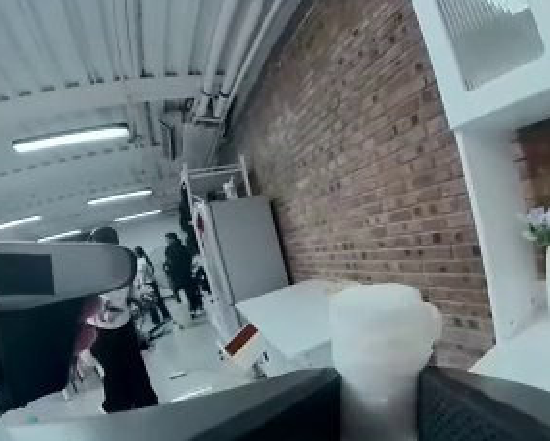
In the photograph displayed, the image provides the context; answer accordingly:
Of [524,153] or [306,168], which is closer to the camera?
[524,153]

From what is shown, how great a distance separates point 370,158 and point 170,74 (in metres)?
2.443

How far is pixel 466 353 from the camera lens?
899mm

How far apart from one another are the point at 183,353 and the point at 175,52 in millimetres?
3130

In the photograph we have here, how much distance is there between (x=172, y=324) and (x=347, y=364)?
5172 millimetres

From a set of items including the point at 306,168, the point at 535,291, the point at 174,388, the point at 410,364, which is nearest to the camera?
the point at 410,364

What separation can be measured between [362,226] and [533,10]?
3.919 feet

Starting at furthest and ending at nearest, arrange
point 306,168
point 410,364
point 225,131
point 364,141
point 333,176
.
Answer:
point 225,131 > point 306,168 > point 333,176 > point 364,141 > point 410,364

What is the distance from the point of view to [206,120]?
10.048ft

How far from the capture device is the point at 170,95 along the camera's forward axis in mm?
2820

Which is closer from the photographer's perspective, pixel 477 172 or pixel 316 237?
pixel 477 172

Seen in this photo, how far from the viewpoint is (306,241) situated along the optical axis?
210.1cm

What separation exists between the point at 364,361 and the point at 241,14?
2454mm

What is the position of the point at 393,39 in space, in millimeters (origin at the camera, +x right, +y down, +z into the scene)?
(416, -727, 967)

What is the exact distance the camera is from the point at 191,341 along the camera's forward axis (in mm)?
3845

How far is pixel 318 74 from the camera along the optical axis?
154.0 centimetres

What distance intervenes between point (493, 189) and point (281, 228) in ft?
6.810

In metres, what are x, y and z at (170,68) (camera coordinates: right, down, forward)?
(-1.066, -1.405, 2.711)

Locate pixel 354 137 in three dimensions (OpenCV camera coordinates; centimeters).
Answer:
(36.4, -40.2, 132.6)

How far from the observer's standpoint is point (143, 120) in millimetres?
3607

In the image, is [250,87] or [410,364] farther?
[250,87]

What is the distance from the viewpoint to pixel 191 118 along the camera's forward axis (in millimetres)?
3235

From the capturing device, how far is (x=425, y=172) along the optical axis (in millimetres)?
947
